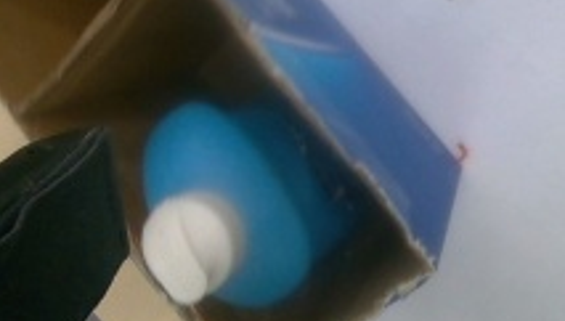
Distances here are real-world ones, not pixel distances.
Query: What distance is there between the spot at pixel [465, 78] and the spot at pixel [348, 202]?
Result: 137 millimeters
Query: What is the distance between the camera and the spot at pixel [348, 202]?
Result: 248 millimeters
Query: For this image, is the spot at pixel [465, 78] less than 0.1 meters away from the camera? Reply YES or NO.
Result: NO
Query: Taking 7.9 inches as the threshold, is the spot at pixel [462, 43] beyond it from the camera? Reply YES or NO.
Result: YES
